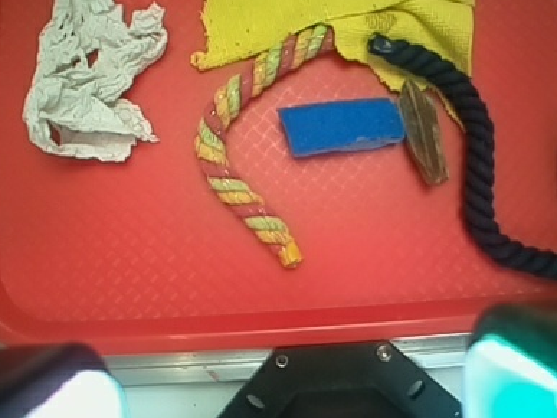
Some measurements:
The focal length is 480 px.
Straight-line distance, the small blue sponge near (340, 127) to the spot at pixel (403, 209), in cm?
6.4 cm
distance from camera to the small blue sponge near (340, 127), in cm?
27.7 cm
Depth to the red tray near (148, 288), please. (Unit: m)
0.292 m
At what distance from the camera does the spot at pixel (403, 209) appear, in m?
0.290 m
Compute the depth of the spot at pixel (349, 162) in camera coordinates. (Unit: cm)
29.3 cm
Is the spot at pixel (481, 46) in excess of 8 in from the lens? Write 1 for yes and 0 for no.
1
